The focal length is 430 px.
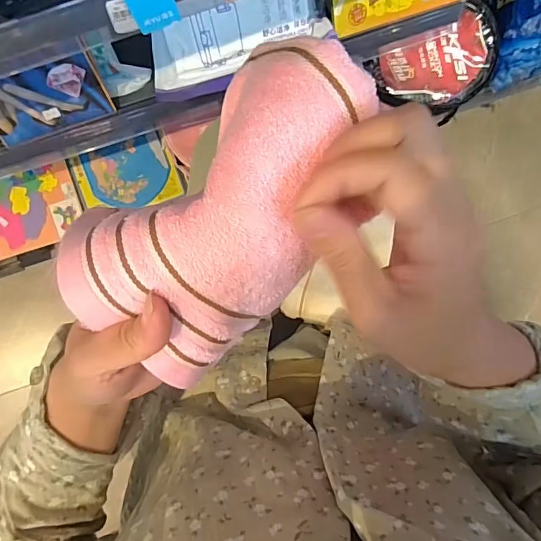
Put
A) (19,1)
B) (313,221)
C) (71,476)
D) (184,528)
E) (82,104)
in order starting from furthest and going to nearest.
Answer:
(82,104), (19,1), (71,476), (184,528), (313,221)

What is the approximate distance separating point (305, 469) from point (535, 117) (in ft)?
3.99

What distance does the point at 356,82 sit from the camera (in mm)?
172

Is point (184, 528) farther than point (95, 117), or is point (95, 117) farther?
point (95, 117)

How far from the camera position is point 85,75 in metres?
0.58

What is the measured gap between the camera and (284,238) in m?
0.18

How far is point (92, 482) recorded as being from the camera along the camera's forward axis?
31.0 cm

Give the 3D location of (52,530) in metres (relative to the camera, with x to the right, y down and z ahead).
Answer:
(-0.153, 0.183, 0.303)

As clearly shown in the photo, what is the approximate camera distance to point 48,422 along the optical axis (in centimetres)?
26.4

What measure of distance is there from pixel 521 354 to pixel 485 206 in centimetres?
99.2

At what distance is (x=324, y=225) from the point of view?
0.544ft

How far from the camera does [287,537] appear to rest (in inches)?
9.89

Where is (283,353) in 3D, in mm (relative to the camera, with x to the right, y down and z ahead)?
(14, 85, 439)

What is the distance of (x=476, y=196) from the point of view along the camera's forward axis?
112.6 centimetres

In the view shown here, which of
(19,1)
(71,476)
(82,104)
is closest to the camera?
(71,476)

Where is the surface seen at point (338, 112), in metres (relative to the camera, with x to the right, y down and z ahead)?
(0.027, -0.064, 0.173)

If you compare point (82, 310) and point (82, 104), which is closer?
point (82, 310)

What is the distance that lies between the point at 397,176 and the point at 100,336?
147 mm

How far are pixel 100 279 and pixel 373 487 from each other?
0.22m

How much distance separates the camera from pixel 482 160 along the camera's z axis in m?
1.10

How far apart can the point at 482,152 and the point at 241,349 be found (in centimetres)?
99.2

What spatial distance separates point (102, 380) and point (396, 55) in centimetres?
89.7

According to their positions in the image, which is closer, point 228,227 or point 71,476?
point 228,227
